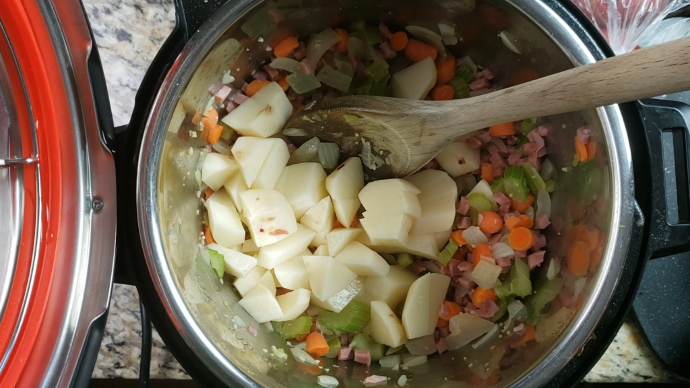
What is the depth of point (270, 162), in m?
0.356
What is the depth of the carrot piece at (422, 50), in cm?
36.9
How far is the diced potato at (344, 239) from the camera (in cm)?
36.2
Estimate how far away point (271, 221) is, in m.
0.347
